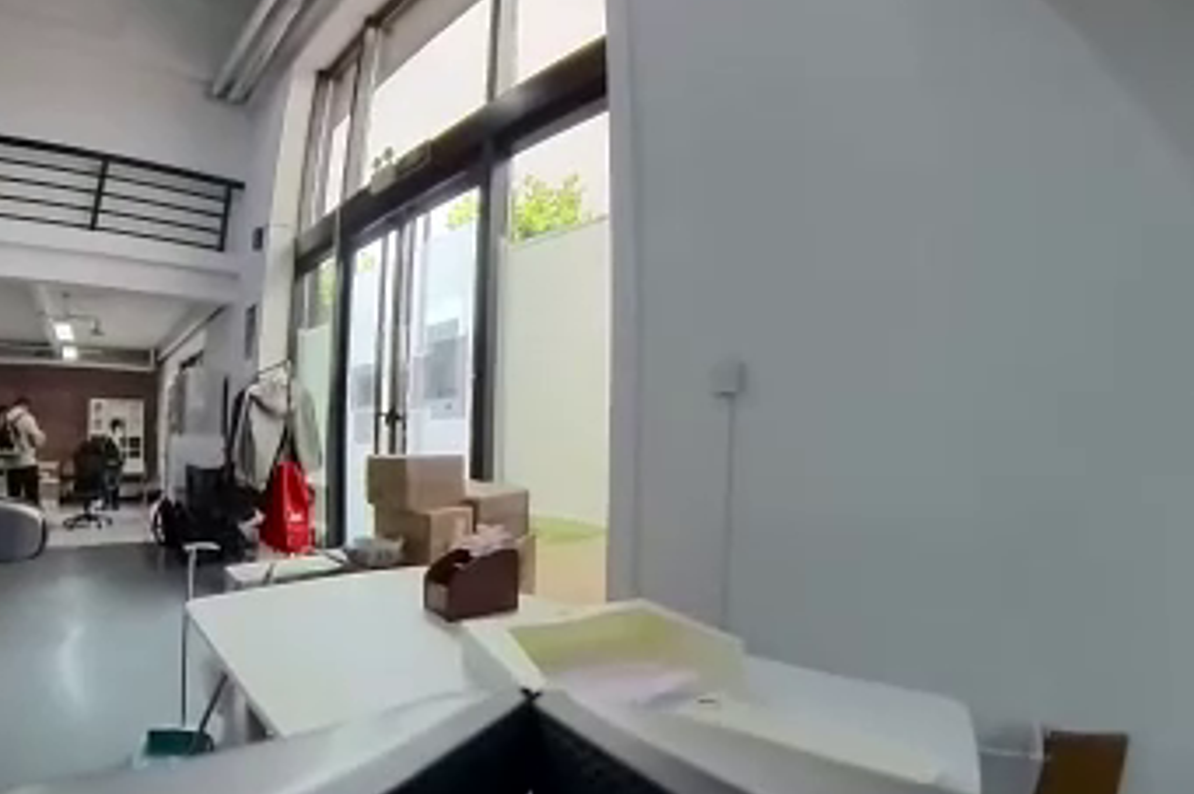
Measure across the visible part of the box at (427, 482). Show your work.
Physical size ≈ 32.6 cm
Edges: (365, 482), (463, 482)
Size in the image = 463 - 365 = 98 px
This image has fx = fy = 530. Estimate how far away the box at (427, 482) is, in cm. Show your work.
Depth = focal length * physical size / size in the image = 530 * 32.6 / 98 = 176.3 cm
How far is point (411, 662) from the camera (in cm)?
71.6
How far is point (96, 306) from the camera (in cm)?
493.8
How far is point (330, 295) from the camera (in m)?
3.77
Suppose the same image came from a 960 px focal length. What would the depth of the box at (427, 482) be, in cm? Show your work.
Depth = focal length * physical size / size in the image = 960 * 32.6 / 98 = 319.3 cm
